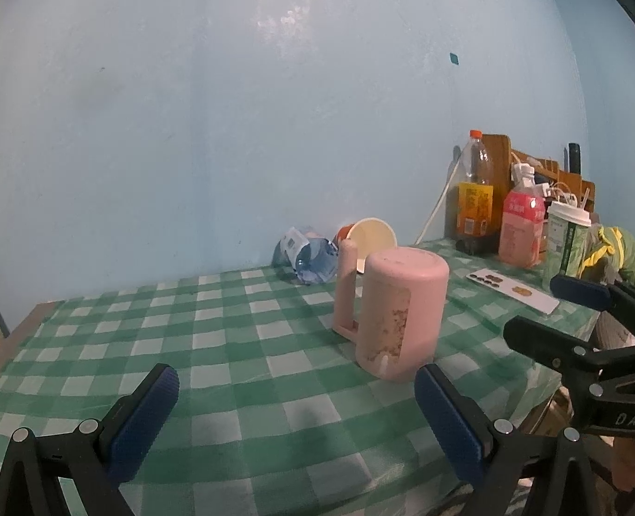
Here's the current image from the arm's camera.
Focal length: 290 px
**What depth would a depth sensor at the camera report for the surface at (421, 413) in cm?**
17.6

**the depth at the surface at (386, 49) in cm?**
46.9

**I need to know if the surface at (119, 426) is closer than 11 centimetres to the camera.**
yes

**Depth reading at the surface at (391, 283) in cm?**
19.8

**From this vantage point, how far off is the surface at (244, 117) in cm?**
41.4

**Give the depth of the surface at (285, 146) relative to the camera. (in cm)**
45.4

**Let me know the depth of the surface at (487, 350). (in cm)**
24.1

